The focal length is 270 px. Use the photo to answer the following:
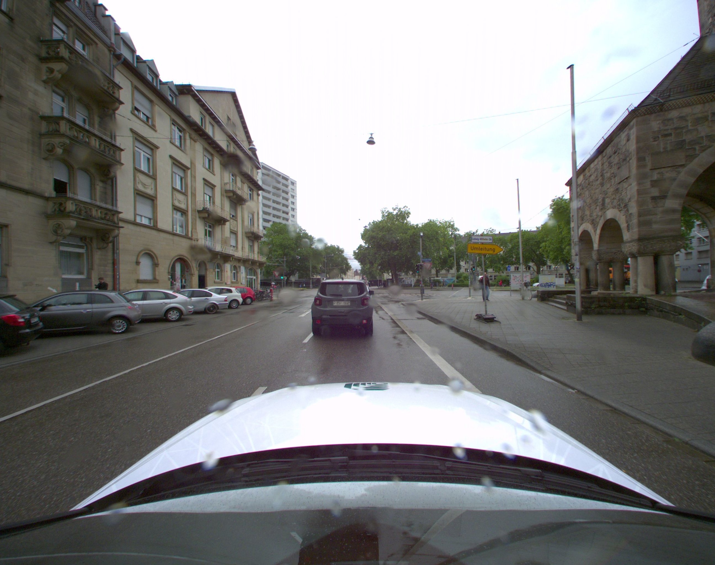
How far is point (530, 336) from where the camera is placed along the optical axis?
21.4ft

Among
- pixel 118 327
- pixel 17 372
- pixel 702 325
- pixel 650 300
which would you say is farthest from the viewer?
pixel 118 327

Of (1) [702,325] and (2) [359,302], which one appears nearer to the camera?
(1) [702,325]

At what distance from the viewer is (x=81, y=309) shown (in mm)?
8878

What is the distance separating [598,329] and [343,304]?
6.59 metres

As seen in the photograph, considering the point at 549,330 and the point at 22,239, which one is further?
the point at 22,239

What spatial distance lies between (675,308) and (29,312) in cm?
1677

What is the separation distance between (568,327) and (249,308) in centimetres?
1834

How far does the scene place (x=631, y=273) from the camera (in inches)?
372

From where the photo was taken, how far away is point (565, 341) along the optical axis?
5866 mm

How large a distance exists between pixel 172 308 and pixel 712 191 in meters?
24.7

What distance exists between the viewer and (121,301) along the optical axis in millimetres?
9604

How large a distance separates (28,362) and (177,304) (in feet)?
20.4

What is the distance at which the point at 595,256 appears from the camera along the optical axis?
12.1 metres

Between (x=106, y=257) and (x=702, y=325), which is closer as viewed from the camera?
(x=702, y=325)

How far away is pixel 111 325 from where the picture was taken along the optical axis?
930 centimetres

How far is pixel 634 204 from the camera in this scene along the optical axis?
29.5ft

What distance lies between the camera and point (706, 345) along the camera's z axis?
13.9 ft

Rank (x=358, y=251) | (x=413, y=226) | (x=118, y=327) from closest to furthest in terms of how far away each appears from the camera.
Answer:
1. (x=118, y=327)
2. (x=413, y=226)
3. (x=358, y=251)

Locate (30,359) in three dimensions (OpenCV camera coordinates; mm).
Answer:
(-7944, 1856, 6396)

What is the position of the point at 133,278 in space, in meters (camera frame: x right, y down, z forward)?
(-14.69, -0.18, 17.13)

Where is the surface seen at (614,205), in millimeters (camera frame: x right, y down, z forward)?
(9688, -2860, 10300)

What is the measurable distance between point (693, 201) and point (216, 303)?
81.6ft
